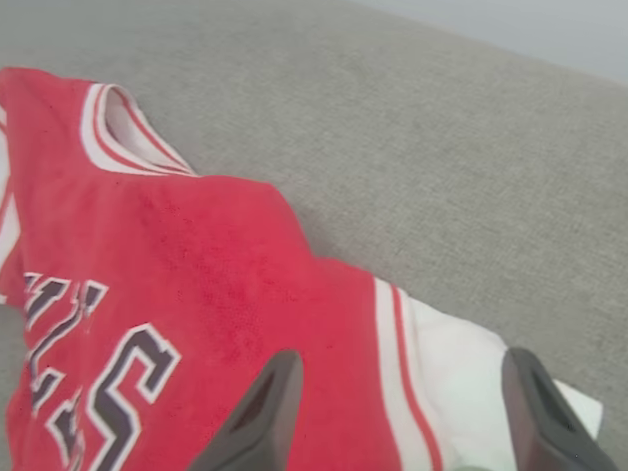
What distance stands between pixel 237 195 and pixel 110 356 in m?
0.08

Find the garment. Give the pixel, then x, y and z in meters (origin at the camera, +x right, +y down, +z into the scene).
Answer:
[170,248], at (-0.059, 0.006, 0.219)

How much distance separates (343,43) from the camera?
0.37m

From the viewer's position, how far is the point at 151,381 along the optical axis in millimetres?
187

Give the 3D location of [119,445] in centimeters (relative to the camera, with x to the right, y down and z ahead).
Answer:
(-6.6, 7.3, 17.6)

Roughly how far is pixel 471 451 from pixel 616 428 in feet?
0.25

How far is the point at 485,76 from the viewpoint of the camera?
1.052 feet

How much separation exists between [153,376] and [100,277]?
0.06 metres

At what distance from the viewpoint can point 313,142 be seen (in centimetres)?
30.4

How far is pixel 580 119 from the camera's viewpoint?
283 millimetres

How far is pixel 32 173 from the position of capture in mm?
288

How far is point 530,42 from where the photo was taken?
48.3 centimetres

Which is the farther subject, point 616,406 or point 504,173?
point 504,173

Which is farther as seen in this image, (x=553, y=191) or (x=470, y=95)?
(x=470, y=95)

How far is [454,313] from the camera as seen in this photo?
21.9 cm

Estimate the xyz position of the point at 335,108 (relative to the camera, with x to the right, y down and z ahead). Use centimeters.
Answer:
(1.5, -7.9, 32.0)

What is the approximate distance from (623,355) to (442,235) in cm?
10.0
